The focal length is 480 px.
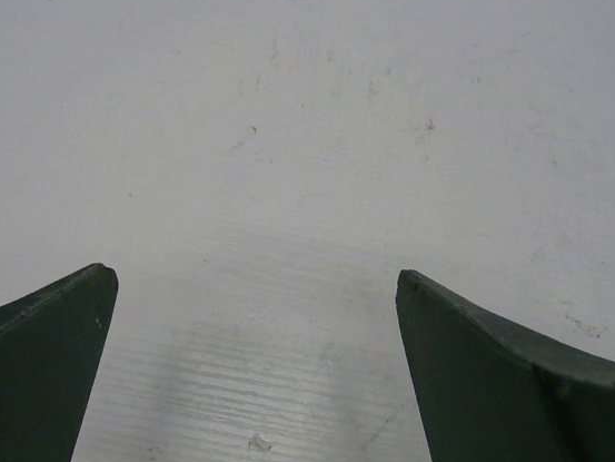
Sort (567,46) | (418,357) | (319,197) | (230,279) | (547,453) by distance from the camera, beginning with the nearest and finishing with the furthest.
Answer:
(547,453)
(418,357)
(230,279)
(319,197)
(567,46)

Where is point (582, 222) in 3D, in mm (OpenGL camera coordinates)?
(137, 5, -251)

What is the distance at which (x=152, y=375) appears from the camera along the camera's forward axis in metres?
0.197

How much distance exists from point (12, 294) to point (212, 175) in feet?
0.355

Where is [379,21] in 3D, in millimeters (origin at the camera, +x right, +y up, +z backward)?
(45, 132, -305)

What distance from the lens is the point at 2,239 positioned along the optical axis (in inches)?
8.55

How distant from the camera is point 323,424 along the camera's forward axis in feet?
0.642

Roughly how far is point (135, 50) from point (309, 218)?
0.151 metres

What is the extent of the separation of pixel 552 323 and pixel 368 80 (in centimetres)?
15.9

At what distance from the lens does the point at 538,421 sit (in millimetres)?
73

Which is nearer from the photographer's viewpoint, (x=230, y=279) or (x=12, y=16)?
(x=230, y=279)

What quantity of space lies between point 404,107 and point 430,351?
185 millimetres

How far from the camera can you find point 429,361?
0.120 meters

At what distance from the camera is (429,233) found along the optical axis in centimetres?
24.0

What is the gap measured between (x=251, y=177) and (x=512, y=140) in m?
0.144

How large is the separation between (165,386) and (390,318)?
0.334 feet

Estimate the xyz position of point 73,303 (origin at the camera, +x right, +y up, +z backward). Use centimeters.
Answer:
(-5.8, -1.8, -11.6)

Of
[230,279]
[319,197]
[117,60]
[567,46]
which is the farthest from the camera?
[567,46]

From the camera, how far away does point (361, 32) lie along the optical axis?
29.9cm

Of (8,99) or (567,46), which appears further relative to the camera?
(567,46)

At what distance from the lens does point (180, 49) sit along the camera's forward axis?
0.281 m

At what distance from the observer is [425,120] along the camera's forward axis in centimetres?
27.1

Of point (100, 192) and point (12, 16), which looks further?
point (12, 16)
